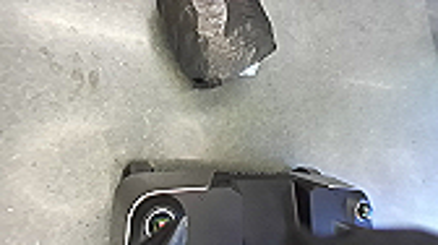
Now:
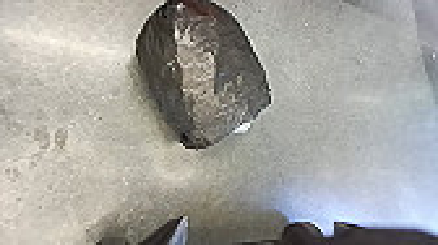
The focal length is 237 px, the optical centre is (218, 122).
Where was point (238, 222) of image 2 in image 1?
[246, 165]
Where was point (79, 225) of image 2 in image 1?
[109, 153]
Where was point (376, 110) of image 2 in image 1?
[380, 75]
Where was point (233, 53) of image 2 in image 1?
[243, 2]
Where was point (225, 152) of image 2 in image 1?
[234, 102]
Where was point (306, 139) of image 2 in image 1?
[310, 97]
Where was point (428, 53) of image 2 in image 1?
[436, 23]
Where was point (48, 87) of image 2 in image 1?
[82, 34]
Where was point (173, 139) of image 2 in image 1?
[188, 86]
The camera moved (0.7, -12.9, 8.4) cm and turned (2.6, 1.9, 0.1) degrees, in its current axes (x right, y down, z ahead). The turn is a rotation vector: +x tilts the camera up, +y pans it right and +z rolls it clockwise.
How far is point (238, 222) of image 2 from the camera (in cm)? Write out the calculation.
In image 1: (246, 165)
Lens distortion: small
Without the rotation = (246, 165) rotated by (-2.6, -1.9, -0.1) degrees = (238, 176)
Disparity in y = 176 - 222 = -46 px
Pixels from centre = 176 - 122 = 54 px
Depth = (focal length * move down - pixels from centre * move ahead) / disparity = (237 * (-12.9) - 54 * 8.4) / (-46) = (-3057.3 - 453.6) / (-46) = -3510.9 / (-46) = 76.3 cm
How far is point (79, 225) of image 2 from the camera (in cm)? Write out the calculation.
In image 1: (109, 153)
Lens distortion: small
Without the rotation = (109, 153) rotated by (-2.6, -1.9, -0.1) degrees = (99, 165)
Disparity in y = 165 - 225 = -60 px
Pixels from centre = 165 - 122 = 43 px
Depth = (focal length * move down - pixels from centre * move ahead) / disparity = (237 * (-12.9) - 43 * 8.4) / (-60) = (-3057.3 - 361.2) / (-60) = -3418.5 / (-60) = 57.0 cm
